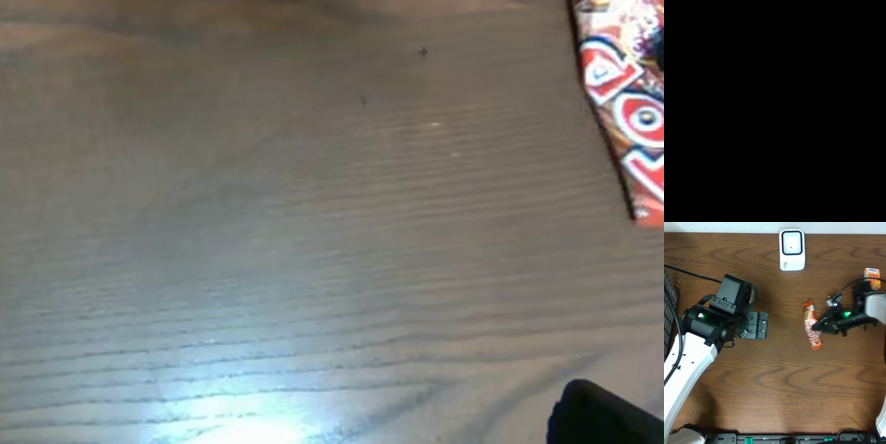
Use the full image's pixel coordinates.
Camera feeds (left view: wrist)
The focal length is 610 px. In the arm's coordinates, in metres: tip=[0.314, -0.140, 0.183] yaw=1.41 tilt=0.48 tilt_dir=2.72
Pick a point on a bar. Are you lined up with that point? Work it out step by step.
Bar: at (644, 69)
Where the gripper would land: (203, 274)
Gap right in the picture ~ 0.218 m
Gap up in the picture ~ 0.101 m
Picture right, in the arm's axes = (cos(yaw), sin(yaw)) = (cos(1.41), sin(1.41)) = (0.160, 0.987)
Picture up, in the arm's axes = (-sin(yaw), cos(yaw)) = (-0.987, 0.160)
Move = gap right * picture right + gap up * picture up = 0.218 * (0.160, 0.987) + 0.101 * (-0.987, 0.160) = (-0.065, 0.231) m
Goal = tip + move = (0.314, -0.140) + (-0.065, 0.231) = (0.249, 0.091) m
Length of the move = sqrt((-0.065)**2 + 0.231**2) = 0.240 m
Lined up (within 0.02 m)? 0.240 >= 0.02, so no
